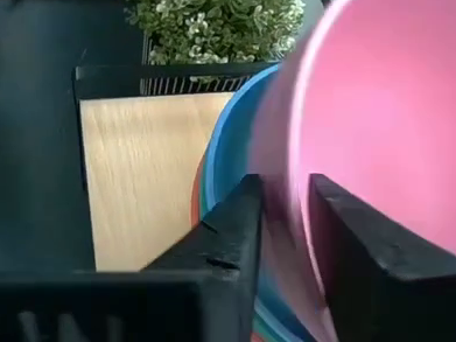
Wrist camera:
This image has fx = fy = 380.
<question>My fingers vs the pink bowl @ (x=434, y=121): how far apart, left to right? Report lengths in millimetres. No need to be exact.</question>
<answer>68 millimeters to the right</answer>
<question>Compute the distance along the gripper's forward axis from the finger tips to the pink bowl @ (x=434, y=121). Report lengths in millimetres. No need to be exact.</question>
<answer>64 millimeters</answer>
